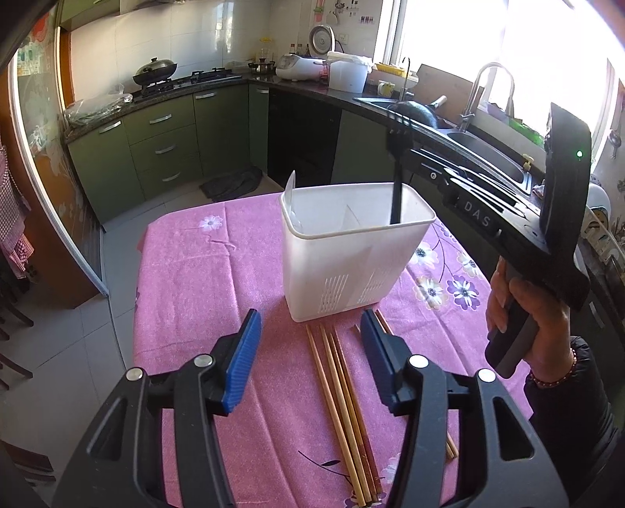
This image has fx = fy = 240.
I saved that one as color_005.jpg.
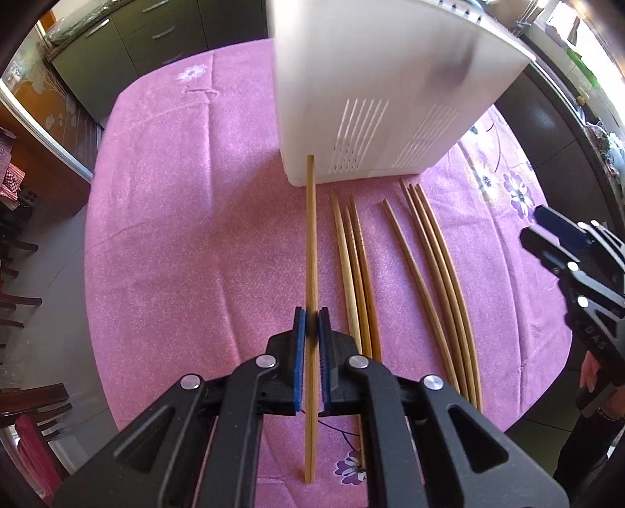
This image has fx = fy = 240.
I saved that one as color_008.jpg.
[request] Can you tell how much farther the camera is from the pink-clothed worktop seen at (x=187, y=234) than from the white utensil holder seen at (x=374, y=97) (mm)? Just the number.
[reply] 78
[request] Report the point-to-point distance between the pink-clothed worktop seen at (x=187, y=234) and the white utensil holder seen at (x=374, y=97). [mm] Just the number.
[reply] 164
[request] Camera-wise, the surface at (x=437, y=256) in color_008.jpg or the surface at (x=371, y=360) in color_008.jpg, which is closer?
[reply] surface at (x=371, y=360) in color_008.jpg
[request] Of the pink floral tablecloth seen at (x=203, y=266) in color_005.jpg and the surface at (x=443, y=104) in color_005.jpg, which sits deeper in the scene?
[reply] surface at (x=443, y=104) in color_005.jpg
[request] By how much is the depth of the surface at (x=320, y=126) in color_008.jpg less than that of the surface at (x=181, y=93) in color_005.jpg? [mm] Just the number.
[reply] 943
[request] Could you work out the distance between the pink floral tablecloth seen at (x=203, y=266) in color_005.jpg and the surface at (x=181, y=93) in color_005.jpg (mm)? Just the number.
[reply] 1390
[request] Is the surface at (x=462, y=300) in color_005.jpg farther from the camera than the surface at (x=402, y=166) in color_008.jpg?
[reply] yes
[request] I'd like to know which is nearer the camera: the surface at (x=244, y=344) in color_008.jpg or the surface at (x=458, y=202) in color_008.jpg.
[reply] surface at (x=244, y=344) in color_008.jpg
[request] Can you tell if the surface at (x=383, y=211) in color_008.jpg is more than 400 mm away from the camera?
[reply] no
